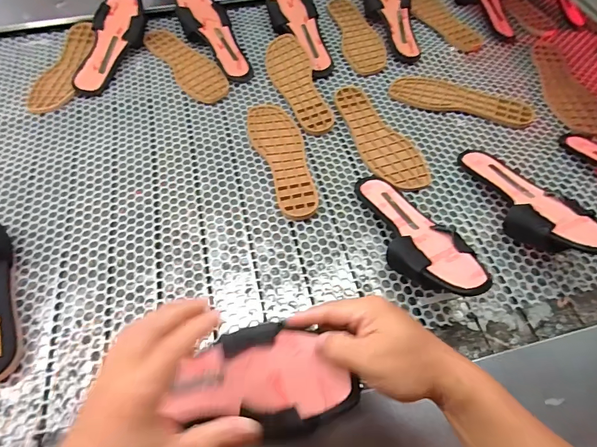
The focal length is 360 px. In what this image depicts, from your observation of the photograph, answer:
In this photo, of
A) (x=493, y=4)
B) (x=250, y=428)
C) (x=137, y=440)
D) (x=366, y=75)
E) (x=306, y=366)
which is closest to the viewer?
(x=137, y=440)

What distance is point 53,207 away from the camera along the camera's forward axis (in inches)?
21.57

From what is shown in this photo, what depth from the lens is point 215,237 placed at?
1.718 ft

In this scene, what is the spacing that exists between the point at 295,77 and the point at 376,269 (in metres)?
0.42

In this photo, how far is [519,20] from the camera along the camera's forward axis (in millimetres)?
835

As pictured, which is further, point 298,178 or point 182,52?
point 182,52

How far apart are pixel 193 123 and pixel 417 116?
1.361 ft

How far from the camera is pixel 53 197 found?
0.56m

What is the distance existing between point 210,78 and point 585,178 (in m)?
0.69

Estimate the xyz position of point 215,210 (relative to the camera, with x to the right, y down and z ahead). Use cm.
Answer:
(-12.8, -2.0, 54.9)

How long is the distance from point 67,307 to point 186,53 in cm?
54.6

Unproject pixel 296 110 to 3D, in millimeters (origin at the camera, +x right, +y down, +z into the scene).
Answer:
(-5, -209, 663)

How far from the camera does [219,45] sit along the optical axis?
71.9 centimetres

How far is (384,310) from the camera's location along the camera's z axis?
299 millimetres

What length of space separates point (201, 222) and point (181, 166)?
12.1 centimetres

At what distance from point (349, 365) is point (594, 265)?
44.3 centimetres

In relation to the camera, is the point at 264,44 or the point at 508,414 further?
the point at 264,44

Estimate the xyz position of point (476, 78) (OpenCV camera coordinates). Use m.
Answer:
(0.360, -0.295, 0.737)

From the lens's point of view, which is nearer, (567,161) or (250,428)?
(250,428)

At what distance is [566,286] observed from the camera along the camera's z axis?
19.51 inches

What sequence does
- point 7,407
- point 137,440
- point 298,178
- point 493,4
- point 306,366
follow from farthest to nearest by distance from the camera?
point 493,4, point 298,178, point 7,407, point 306,366, point 137,440

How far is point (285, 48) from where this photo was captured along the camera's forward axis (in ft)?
2.41

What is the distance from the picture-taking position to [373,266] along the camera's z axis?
507mm
